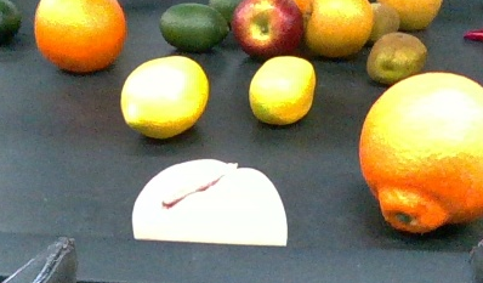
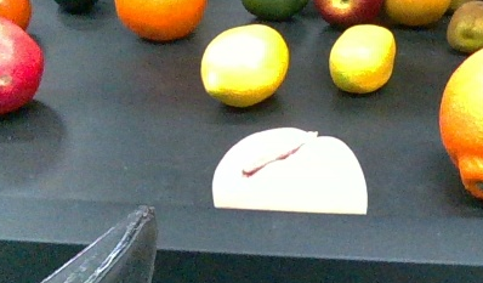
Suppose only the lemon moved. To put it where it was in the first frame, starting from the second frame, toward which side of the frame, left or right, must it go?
left

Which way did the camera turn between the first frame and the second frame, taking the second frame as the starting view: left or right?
right

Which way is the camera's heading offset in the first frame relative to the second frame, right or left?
right

